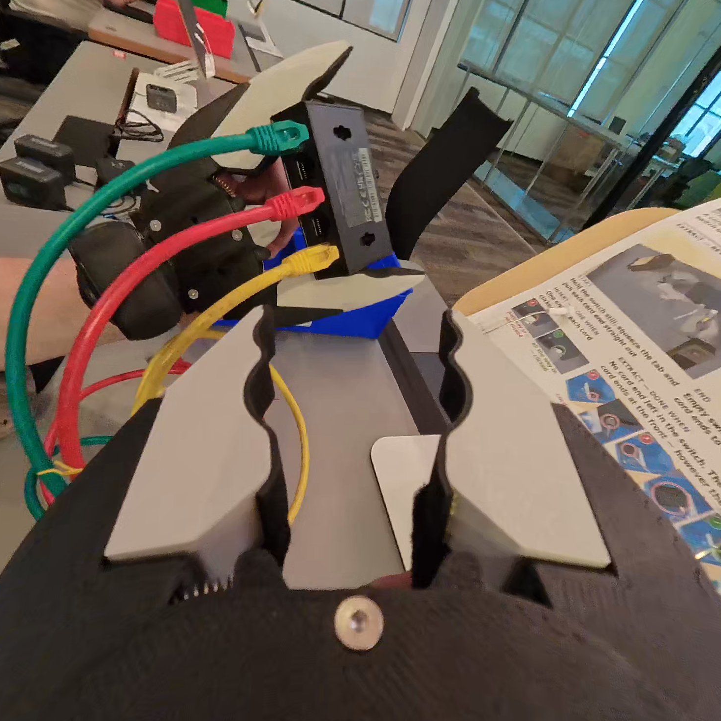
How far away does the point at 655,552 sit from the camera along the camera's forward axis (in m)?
0.063

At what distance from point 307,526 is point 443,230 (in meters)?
2.936

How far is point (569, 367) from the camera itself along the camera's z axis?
32.1 cm

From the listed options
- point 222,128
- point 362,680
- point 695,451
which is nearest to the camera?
point 362,680

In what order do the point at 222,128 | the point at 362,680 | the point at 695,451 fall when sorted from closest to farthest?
the point at 362,680 < the point at 222,128 < the point at 695,451

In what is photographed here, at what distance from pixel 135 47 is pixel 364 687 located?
192.8 centimetres

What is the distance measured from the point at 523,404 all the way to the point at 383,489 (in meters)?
0.357

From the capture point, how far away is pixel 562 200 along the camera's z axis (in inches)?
177.45

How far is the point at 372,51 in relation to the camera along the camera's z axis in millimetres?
4461

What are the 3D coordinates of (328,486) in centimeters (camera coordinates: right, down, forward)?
(-3.3, 12.9, 41.1)

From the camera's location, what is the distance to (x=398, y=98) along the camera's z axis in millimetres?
4905

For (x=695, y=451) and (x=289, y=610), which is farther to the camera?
(x=695, y=451)

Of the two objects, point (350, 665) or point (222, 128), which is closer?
point (350, 665)

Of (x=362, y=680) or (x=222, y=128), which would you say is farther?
(x=222, y=128)

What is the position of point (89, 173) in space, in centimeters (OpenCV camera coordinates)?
(-53.4, -36.9, 76.7)

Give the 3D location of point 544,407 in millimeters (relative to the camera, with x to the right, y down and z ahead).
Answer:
(42, 11, 91)

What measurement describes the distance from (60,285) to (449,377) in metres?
0.318

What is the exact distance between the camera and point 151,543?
2.46 inches

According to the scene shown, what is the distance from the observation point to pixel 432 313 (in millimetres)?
714

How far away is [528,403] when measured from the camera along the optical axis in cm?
9.1

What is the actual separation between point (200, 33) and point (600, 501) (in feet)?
5.295

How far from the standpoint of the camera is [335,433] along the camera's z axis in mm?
460
